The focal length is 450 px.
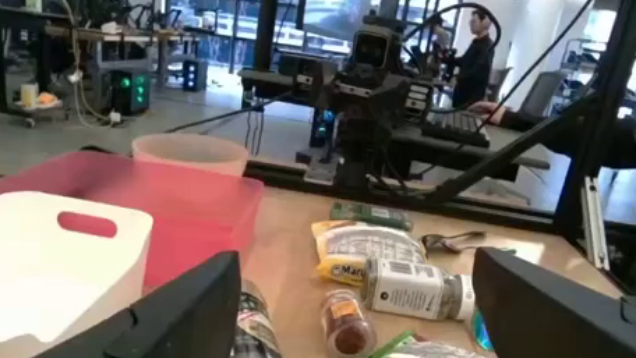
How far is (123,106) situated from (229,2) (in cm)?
166.2

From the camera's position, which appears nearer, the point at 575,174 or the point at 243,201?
the point at 243,201

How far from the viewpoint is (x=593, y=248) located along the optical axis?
657mm

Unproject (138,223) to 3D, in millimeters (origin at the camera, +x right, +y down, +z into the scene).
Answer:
(-157, 39, 393)

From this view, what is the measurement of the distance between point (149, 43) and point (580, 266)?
16.541ft

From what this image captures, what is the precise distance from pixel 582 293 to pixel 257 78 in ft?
3.728

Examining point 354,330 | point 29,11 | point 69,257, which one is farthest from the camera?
point 29,11

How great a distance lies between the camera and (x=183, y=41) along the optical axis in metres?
5.075

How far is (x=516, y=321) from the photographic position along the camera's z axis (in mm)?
88

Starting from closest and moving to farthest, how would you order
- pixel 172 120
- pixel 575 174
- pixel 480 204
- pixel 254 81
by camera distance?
1. pixel 575 174
2. pixel 480 204
3. pixel 254 81
4. pixel 172 120

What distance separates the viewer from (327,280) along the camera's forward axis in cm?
49.4

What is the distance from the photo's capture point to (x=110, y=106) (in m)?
4.415

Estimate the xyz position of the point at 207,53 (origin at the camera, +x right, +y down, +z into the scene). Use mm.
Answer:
(-1277, -1443, 5187)

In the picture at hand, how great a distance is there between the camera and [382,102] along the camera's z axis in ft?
1.818

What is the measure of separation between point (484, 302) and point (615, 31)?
0.737 m

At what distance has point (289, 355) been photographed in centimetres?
36.7

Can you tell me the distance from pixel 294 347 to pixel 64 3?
4469mm

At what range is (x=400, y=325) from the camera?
0.432 metres

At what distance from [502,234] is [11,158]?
3.297 meters

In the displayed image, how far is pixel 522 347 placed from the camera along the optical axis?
0.284 ft

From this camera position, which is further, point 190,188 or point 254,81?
point 254,81

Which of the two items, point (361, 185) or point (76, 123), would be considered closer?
point (361, 185)

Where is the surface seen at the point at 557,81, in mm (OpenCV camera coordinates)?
(1806, -738, 3427)
